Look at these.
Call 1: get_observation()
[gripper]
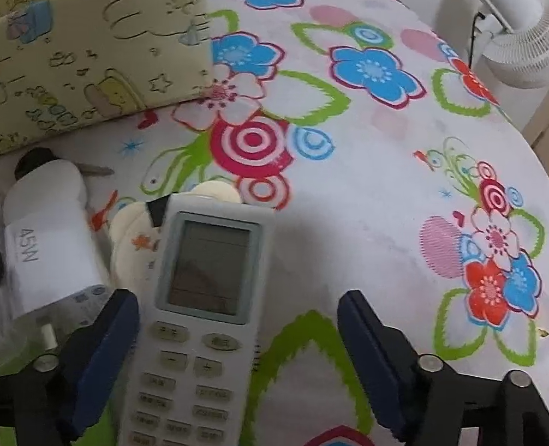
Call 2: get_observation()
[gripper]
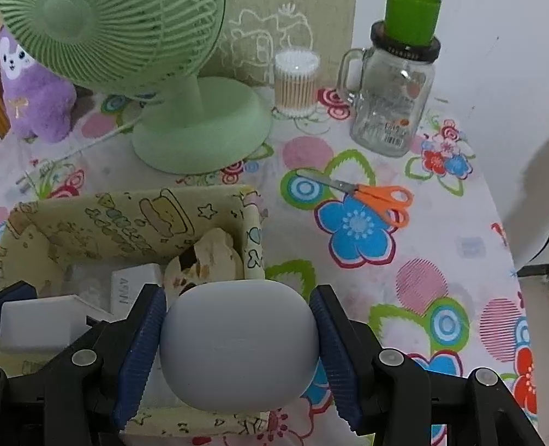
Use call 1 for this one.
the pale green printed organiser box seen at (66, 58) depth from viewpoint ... 0.145 metres.
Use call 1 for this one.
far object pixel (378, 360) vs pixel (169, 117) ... Pixel (169, 117).
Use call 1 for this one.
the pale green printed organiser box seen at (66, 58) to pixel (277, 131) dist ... 0.136 metres.
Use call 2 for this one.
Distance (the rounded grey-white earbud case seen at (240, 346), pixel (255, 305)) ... 0.015 metres.
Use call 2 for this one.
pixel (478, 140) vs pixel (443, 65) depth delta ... 0.113 metres.
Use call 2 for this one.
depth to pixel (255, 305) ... 0.108 metres.
